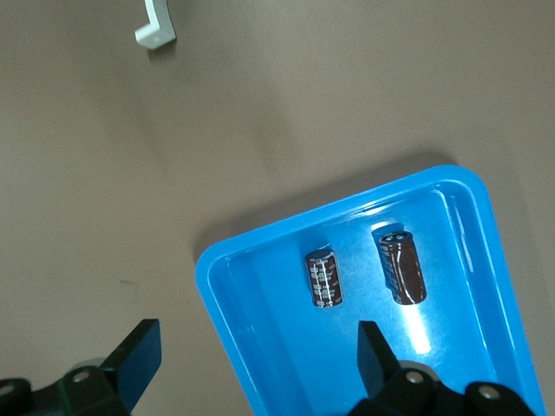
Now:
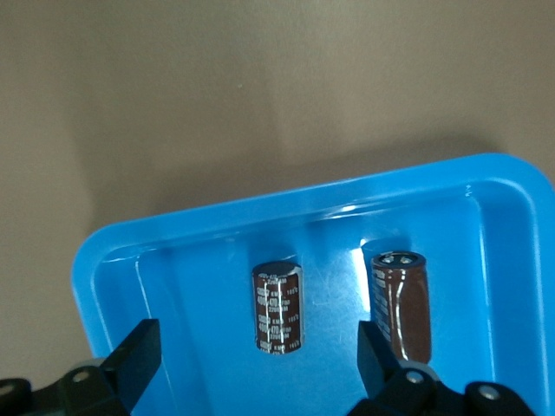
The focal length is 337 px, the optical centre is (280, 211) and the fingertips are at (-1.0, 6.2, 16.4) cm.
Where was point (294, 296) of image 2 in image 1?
[334, 270]
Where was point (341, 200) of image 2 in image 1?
[354, 207]
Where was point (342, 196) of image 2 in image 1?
[354, 204]
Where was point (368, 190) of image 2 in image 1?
[370, 197]
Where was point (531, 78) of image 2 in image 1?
[463, 109]
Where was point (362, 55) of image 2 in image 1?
[352, 111]
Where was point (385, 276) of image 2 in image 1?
[388, 249]
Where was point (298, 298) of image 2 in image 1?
[336, 271]
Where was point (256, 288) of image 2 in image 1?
[309, 268]
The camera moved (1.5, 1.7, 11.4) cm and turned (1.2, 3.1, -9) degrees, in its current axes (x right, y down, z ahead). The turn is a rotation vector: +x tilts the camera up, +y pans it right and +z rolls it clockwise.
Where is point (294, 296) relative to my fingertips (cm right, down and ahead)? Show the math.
In image 1: (334, 270)
Lens distortion: small
With the camera's turn undone = (334, 270) rotated by (-1.2, -3.1, 9) degrees = (305, 283)
Parallax in y = 283 - 296 = -13 px
Pixels from centre = 283 - 211 = 72 px
Depth = (focal length × move down - pixels from centre × move ahead) / parallax = (337 × 1.7 - 72 × 11.4) / (-13) = (572.9 - 820.8) / (-13) = -247.9 / (-13) = 19.1 cm
Right of the camera = (x - centre x) × depth / focal length = (294 - 280) × 19.1 / 337 = 0.8 cm
Down from the camera = (y - centre y) × depth / focal length = (296 - 211) × 19.1 / 337 = 4.8 cm
Offset = (right, down, depth) - fingertips = (0.8, 4.8, 19.1) - (-1.0, 6.2, 16.4) = (1.8, -1.4, 2.7) cm
Between the fingers? no
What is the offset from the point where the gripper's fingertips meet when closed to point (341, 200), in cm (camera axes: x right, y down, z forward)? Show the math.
In image 1: (354, 207)
Lens distortion: small
With the camera's turn undone = (354, 207) rotated by (-1.2, -3.1, 9) degrees = (334, 224)
Parallax in y = 224 - 200 = 24 px
Pixels from centre = 224 - 211 = 13 px
Depth = (focal length × move down - pixels from centre × move ahead) / parallax = (337 × 1.7 - 13 × 11.4) / 24 = (572.9 - 148.2) / 24 = 424.7 / 24 = 17.7 cm
Right of the camera = (x - centre x) × depth / focal length = (341 - 280) × 17.7 / 337 = 3.2 cm
Down from the camera = (y - centre y) × depth / focal length = (200 - 211) × 17.7 / 337 = -0.6 cm
Offset = (right, down, depth) - fingertips = (3.2, -0.6, 17.7) - (-1.0, 6.2, 16.4) = (4.2, -6.8, 1.3) cm
Between the fingers? no
